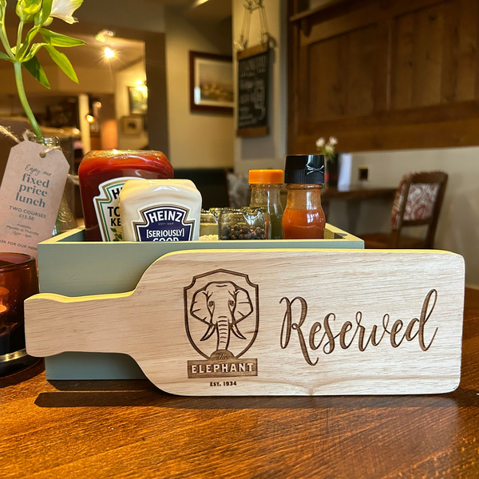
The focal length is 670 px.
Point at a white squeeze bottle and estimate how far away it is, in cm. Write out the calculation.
Pixel: (160, 210)
Opposite edges: (120, 209), (200, 211)
Span in the image = √((200 − 120)² + (211 − 209)²) = 80 px
Actual span ≈ 7.3 cm
Depth = focal length × actual span ÷ span in the image = 670 × 7.3 ÷ 80 = 61.1 cm
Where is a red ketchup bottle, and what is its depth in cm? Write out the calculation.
Pixel: (110, 185)
Opposite edges: (86, 239), (141, 151)
Span in the image = √((141 − 86)² + (239 − 151)²) = 104 px
Actual span ≈ 10.3 cm
Depth = focal length × actual span ÷ span in the image = 670 × 10.3 ÷ 104 = 66.4 cm
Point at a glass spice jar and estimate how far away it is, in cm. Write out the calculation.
Pixel: (268, 195)
Opposite edges: (262, 169), (279, 239)
Span in the image = √((279 − 262)² + (239 − 169)²) = 72 px
Actual span ≈ 7.6 cm
Depth = focal length × actual span ÷ span in the image = 670 × 7.6 ÷ 72 = 70.7 cm
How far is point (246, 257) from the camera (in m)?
0.558
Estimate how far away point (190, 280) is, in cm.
55.8
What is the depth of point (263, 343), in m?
0.563
